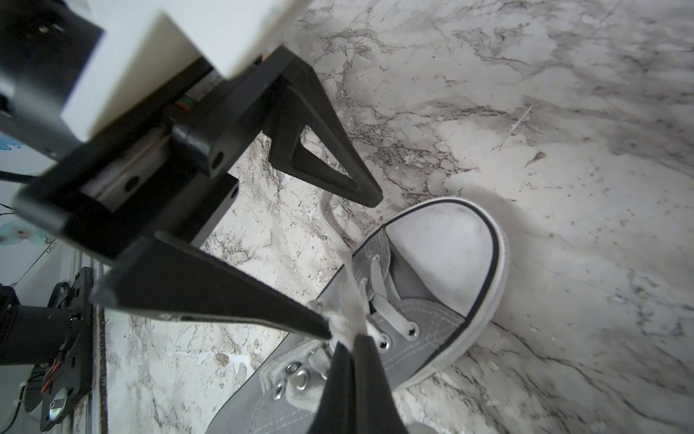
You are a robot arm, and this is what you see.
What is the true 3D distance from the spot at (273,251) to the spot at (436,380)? around 17.6 cm
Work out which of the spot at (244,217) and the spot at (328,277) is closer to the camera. the spot at (328,277)
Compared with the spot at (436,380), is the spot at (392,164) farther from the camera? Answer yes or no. yes
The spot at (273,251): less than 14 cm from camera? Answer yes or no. no
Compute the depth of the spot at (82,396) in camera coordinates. around 28.5 cm
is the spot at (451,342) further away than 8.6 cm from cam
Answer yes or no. yes
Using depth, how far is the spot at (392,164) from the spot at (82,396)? around 43.3 cm
